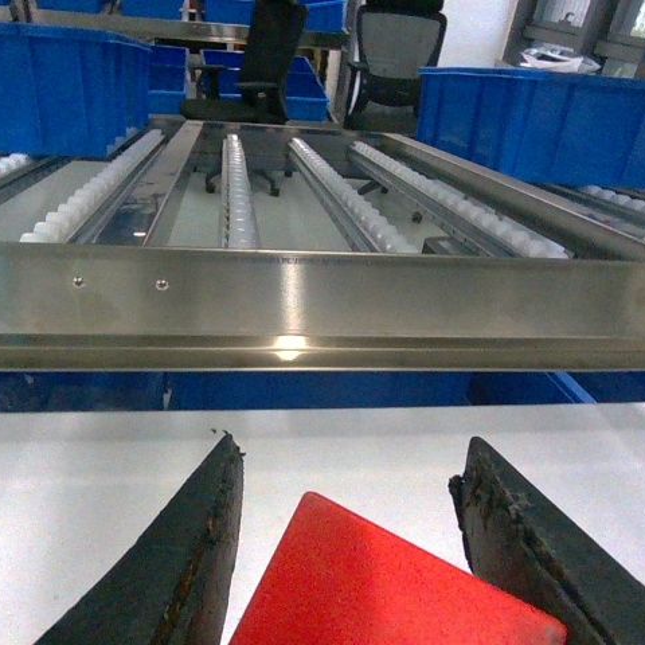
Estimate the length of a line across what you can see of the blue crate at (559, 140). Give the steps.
Physical span ≈ 17.2 cm
Endpoints: (556, 182), (566, 74)
Apparent span = √((566 - 556)² + (182 - 74)²) = 108 px
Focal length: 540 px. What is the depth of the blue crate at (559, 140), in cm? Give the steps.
Depth = focal length · physical span / apparent span = 540 · 17.2 / 108 = 86.0 cm
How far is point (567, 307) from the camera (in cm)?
43.1
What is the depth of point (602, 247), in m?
0.522
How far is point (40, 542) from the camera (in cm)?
37.4
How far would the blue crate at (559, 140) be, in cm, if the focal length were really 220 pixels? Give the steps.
Depth = focal length · physical span / apparent span = 220 · 17.2 / 108 = 35.0 cm
